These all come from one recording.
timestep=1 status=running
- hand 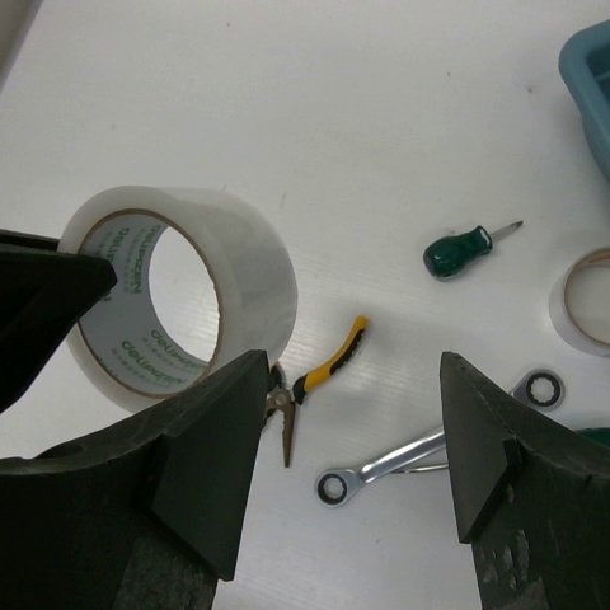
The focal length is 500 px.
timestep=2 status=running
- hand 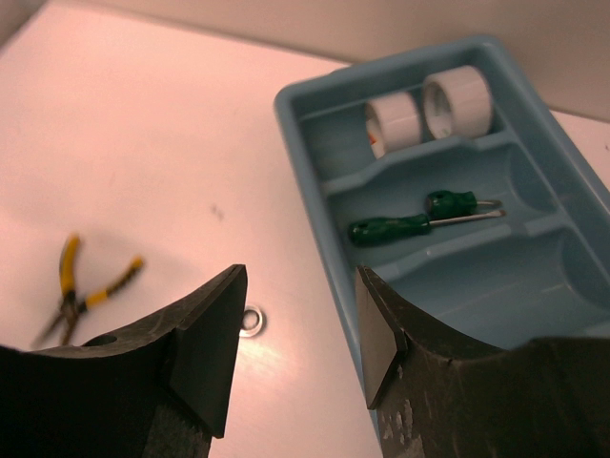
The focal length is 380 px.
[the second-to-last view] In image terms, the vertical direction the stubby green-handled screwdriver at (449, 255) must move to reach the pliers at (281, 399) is down.
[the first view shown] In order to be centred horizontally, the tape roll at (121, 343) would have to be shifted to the right.
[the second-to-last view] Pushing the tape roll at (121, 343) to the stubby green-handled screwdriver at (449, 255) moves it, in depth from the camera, farther
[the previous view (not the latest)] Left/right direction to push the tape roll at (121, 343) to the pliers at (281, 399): right.
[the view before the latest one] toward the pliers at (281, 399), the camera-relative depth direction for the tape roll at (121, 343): farther
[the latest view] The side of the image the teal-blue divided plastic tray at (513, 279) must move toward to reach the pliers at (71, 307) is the left.
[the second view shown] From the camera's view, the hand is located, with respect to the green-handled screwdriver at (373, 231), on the left.
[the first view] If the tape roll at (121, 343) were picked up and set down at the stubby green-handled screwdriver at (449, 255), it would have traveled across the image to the right.
